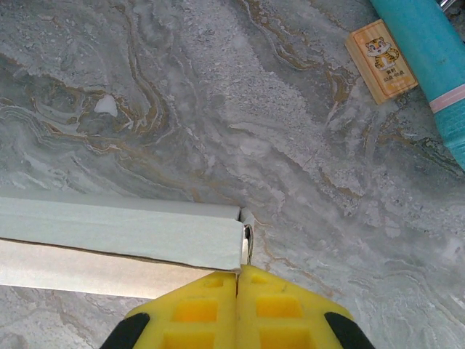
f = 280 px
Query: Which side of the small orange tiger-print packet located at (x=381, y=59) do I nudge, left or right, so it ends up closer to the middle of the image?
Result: right
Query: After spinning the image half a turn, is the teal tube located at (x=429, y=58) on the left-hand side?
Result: yes
